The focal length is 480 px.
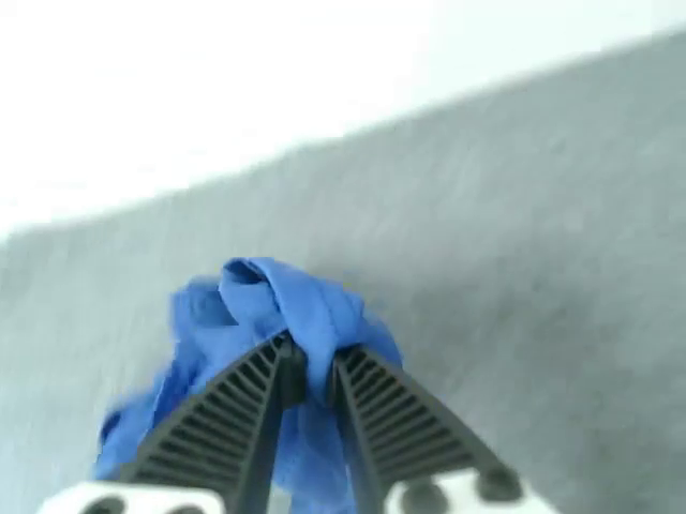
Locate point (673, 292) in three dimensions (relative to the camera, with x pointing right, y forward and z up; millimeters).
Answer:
(220, 320, -23)

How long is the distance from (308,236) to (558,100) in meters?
0.247

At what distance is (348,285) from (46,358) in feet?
0.967

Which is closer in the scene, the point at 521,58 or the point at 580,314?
the point at 580,314

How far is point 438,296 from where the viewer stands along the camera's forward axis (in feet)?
1.206

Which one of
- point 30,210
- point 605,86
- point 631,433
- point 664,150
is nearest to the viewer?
point 631,433

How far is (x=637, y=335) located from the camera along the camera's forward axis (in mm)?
315

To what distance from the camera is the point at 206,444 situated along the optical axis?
3.49 inches

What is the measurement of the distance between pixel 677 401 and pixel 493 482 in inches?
11.18

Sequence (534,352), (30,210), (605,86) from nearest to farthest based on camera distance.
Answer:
(534,352)
(605,86)
(30,210)

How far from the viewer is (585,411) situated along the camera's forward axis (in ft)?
0.993

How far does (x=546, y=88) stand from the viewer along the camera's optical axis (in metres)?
0.430

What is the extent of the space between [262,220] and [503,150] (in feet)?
0.735

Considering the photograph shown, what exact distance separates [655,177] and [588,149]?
0.052 metres

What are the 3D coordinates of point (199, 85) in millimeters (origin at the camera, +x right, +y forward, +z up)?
(-125, 431, 154)

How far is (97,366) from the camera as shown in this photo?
16.94 inches

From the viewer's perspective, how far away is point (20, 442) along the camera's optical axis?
1.362 feet

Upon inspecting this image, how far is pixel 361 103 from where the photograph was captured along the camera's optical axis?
46.4cm

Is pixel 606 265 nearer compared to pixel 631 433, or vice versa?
pixel 631 433

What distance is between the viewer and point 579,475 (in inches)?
11.33

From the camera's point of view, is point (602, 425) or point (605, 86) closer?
point (602, 425)

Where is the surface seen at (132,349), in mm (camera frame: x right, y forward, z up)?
(-184, 428, -81)

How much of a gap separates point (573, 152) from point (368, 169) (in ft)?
0.564
